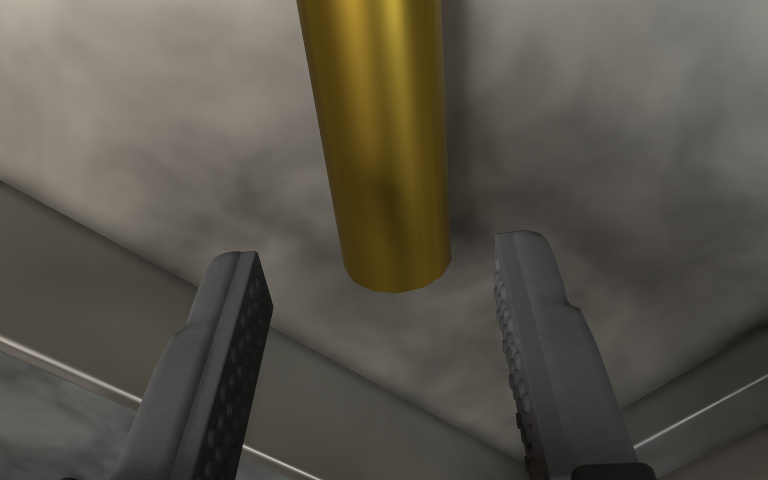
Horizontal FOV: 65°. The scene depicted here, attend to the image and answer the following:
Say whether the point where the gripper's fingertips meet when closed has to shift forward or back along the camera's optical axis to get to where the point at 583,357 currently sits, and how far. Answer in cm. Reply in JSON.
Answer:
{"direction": "back", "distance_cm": 3.6}

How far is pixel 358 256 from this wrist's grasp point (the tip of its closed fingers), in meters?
0.07

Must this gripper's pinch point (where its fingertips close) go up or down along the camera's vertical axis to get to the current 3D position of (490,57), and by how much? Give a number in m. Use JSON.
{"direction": "up", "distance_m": 0.066}

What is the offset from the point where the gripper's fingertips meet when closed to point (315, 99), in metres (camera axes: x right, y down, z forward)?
(-0.019, -0.048, 0.050)

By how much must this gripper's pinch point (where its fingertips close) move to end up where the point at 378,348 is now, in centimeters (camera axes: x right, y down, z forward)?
(-0.1, 4.4, 15.3)

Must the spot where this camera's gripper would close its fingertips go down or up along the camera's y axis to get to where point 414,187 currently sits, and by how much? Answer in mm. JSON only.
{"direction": "up", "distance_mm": 23}

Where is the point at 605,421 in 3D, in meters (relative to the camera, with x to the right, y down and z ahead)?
(0.031, 0.025, 0.085)

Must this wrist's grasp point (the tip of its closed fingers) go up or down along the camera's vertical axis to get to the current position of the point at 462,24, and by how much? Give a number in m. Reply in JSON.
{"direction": "up", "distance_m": 0.075}

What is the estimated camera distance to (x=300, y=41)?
0.20m

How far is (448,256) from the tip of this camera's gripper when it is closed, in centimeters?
8.8

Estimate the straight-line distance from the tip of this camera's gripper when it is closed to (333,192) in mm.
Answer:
73

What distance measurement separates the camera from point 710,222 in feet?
0.78

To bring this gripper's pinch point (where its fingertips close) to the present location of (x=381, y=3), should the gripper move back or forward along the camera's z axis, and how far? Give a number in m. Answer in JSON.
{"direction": "forward", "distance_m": 0.021}

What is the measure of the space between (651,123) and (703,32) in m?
0.03

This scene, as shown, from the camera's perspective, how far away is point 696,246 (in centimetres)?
24.3

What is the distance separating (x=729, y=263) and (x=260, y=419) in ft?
0.66

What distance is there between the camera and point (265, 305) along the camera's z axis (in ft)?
0.42

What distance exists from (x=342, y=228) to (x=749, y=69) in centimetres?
14.3

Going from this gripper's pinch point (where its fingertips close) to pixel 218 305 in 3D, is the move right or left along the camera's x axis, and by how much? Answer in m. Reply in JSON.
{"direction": "left", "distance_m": 0.030}

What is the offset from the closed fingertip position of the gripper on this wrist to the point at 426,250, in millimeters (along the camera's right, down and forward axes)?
(15, -3, 71)
